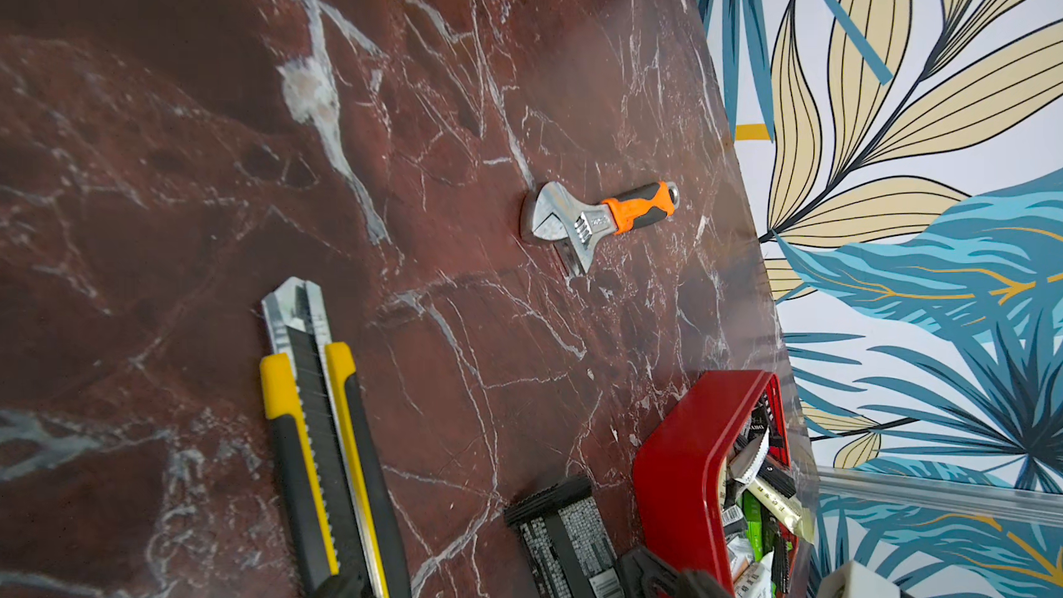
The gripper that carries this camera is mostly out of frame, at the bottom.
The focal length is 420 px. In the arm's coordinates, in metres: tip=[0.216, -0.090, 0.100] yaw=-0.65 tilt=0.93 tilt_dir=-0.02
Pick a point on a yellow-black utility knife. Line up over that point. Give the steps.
Yellow-black utility knife: at (344, 527)
Where the gripper would land: (351, 508)
Gap right in the picture: about -0.002 m
Gap up in the picture: about -0.005 m
Picture right, in the arm's axes = (cos(yaw), sin(yaw)) = (cos(-0.65), sin(-0.65)) = (0.796, -0.605)
Picture up, in the arm's axes = (-sin(yaw), cos(yaw)) = (0.605, 0.796)
Move = gap right * picture right + gap up * picture up = -0.002 * (0.796, -0.605) + (-0.005) * (0.605, 0.796) = (-0.005, -0.003) m
New position = tip + move = (0.216, -0.090) + (-0.005, -0.003) = (0.211, -0.093) m
Distance to move = sqrt((-0.005)^2 + (-0.003)^2) = 0.006 m
Lined up before moving (within 0.02 m)? 0.006 < 0.02, so yes
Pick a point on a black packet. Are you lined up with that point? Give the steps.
Black packet: at (556, 521)
Where the gripper would land: (351, 508)
Gap right in the picture: about 0.102 m
Gap up in the picture: about -0.028 m
Picture right, in the arm's axes = (cos(yaw), sin(yaw)) = (cos(-0.65), sin(-0.65)) = (0.796, -0.605)
Picture up, in the arm's axes = (-sin(yaw), cos(yaw)) = (0.605, 0.796)
Move = gap right * picture right + gap up * picture up = 0.102 * (0.796, -0.605) + (-0.028) * (0.605, 0.796) = (0.064, -0.084) m
New position = tip + move = (0.216, -0.090) + (0.064, -0.084) = (0.280, -0.174) m
Distance to move = sqrt(0.064^2 + (-0.084)^2) = 0.106 m
Lined up (within 0.02 m)? 0.106 >= 0.02, so no
